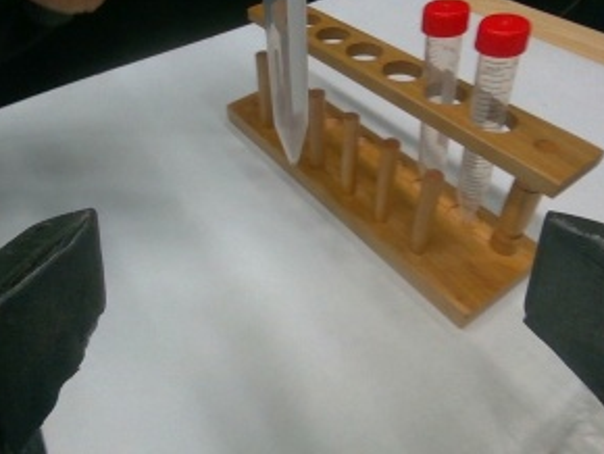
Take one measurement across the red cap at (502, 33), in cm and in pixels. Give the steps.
Actual size ≈ 1.8 cm
Opposite edges: (502, 15), (502, 57)
Size in pixels = 57 − 15 = 42 px
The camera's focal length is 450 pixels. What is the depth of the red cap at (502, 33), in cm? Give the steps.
Depth = focal length × actual size / size in pixels = 450 × 1.8 / 42 = 19.3 cm
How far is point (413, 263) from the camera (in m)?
0.250
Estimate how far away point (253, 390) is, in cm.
22.2
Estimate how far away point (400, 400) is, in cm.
21.4
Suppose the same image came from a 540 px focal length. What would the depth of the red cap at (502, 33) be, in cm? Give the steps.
Depth = focal length × actual size / size in pixels = 540 × 1.8 / 42 = 23.1 cm
